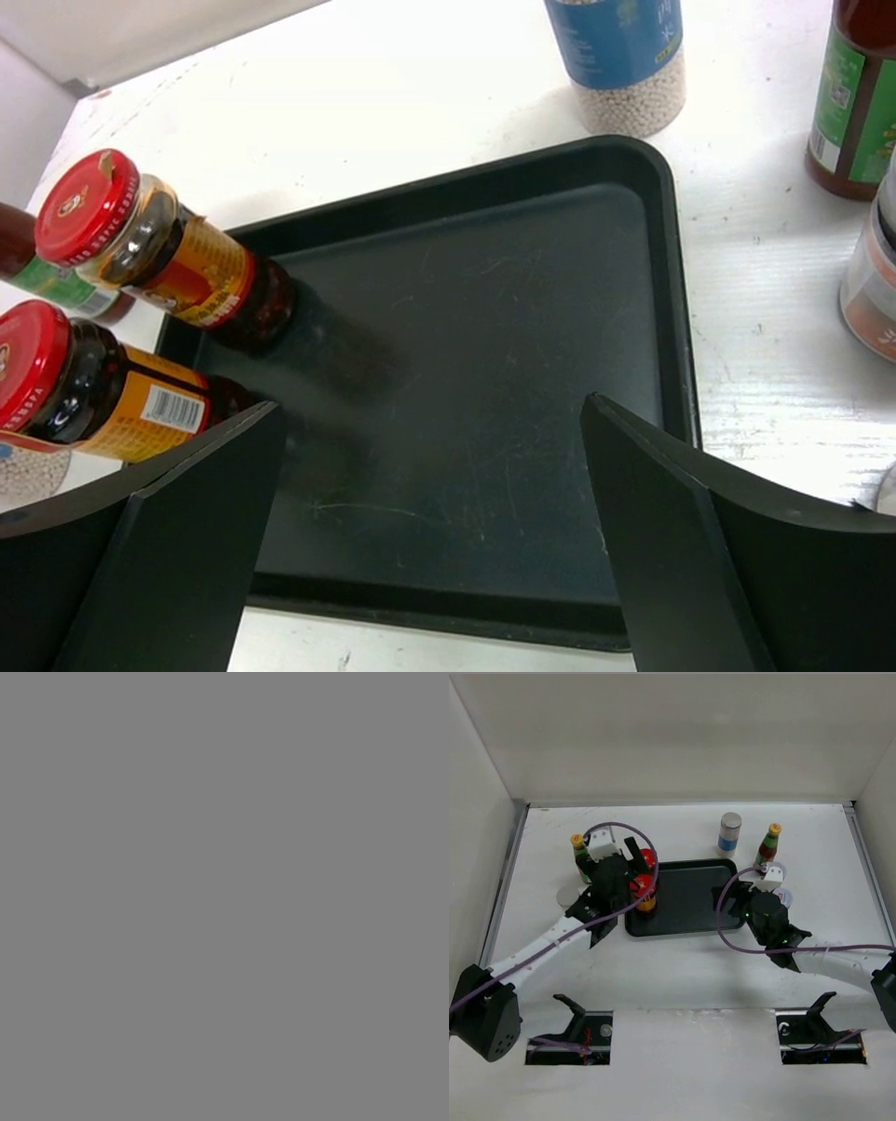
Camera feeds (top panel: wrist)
### Is the tray at (x=490, y=364) left or right of the robot hand?
right

### Would the gripper still be short of the tray at (x=490, y=364) after advancing 7 cm in the direction it points? Answer yes or no.
yes

